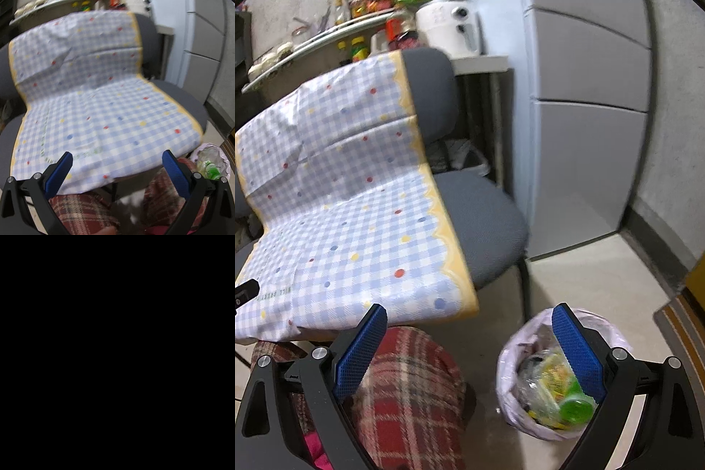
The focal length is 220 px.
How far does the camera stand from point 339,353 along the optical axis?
0.065 m

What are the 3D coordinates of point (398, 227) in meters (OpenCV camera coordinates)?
(-0.126, -0.014, 0.377)

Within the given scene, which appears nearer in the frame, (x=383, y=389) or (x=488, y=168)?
(x=383, y=389)

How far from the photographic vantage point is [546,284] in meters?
0.792

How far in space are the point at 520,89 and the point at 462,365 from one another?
0.850m

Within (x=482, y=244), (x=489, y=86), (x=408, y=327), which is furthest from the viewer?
(x=489, y=86)

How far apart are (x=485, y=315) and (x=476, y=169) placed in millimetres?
509

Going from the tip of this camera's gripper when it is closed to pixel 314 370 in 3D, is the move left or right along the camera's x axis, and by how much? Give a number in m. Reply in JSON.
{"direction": "left", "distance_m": 0.055}

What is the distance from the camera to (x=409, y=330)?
0.847 feet

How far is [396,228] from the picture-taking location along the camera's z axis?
376 millimetres

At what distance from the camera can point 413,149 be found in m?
0.529

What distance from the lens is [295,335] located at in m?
0.255

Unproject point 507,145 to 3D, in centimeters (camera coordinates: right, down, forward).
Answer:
(13.4, -32.1, 74.8)

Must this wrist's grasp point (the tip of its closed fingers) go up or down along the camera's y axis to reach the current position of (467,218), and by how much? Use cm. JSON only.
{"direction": "up", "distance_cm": 7.0}

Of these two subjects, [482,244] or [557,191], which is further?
[557,191]

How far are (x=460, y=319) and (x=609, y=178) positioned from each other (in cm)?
75.6

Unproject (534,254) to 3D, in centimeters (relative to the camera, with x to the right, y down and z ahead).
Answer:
(25.7, 7.7, 85.9)

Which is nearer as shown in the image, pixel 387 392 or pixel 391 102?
pixel 387 392

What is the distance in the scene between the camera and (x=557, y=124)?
0.525 m

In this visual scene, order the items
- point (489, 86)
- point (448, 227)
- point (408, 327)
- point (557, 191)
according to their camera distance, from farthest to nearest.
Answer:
point (557, 191) > point (489, 86) > point (448, 227) > point (408, 327)

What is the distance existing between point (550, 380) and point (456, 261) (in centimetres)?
33.0

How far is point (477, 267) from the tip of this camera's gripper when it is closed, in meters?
0.164

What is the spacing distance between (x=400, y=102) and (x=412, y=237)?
1.140 ft

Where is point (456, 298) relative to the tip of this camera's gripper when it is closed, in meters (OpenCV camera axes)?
(-0.018, 0.038, 0.147)

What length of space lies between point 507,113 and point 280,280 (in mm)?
774

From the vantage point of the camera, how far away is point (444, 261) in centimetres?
30.0

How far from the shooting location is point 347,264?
31.4 centimetres
